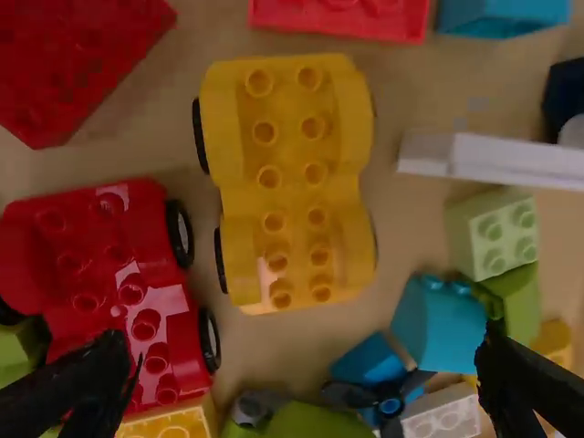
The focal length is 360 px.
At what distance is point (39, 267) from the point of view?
0.11 metres

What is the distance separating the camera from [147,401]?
140mm

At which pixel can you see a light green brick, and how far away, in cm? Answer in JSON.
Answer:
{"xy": [493, 233], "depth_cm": 15.5}

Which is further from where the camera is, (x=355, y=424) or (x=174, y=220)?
(x=355, y=424)

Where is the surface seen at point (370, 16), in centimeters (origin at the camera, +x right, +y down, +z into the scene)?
(2.6, -7.6, 13.1)

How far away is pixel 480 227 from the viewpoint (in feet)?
0.51

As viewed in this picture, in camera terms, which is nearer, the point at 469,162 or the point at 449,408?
the point at 469,162

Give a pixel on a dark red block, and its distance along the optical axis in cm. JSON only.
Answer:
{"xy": [74, 64], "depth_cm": 10.9}

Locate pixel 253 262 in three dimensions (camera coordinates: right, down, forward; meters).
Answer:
(-0.017, 0.014, 0.127)

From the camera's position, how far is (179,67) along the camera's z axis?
0.13m

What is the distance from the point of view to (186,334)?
135 millimetres

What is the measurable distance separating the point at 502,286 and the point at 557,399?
103 millimetres

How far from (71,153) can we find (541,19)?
0.18 meters

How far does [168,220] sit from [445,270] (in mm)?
135

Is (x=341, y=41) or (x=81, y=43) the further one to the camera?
(x=341, y=41)

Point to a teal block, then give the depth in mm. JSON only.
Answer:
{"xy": [439, 319], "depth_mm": 162}

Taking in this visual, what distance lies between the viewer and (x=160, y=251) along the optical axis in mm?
121

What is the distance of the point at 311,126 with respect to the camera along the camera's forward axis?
4.89 inches

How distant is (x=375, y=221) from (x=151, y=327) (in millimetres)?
104

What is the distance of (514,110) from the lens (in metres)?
0.16
